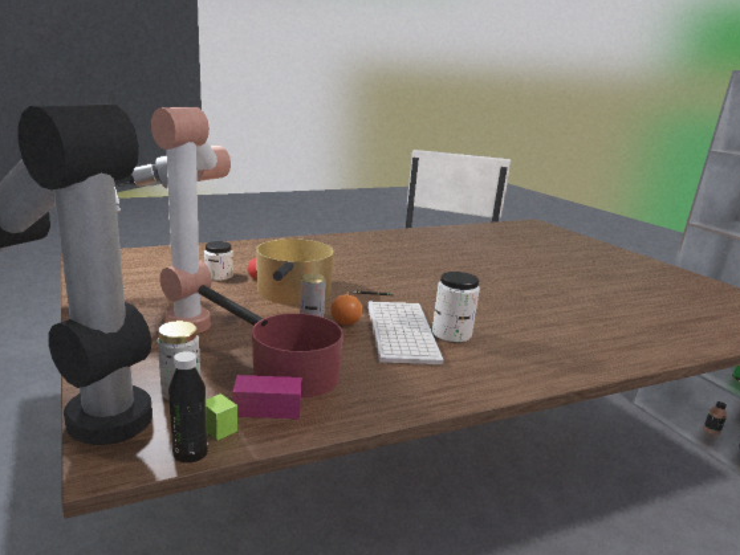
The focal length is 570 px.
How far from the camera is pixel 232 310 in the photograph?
3.639 feet

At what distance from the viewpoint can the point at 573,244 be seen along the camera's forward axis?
2151mm

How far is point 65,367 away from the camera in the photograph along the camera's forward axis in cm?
80.5

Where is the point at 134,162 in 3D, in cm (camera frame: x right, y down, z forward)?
(-32.5, -15.9, 76.5)

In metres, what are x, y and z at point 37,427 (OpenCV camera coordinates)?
(-1.132, 0.509, 1.809)

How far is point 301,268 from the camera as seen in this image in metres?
1.38

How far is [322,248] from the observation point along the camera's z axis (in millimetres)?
1537

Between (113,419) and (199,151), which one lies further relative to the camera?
(199,151)

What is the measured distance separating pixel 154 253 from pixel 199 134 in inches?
28.78

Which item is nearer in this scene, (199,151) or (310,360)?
(310,360)

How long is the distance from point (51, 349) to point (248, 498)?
961 millimetres

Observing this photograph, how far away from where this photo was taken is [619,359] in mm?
1270

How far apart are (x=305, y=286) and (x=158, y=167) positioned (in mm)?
448

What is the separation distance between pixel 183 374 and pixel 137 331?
0.13m

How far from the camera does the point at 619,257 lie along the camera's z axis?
2027 mm

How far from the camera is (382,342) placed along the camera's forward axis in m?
1.21

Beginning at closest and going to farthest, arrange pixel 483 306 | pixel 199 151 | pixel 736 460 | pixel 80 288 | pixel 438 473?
pixel 80 288 < pixel 199 151 < pixel 483 306 < pixel 438 473 < pixel 736 460
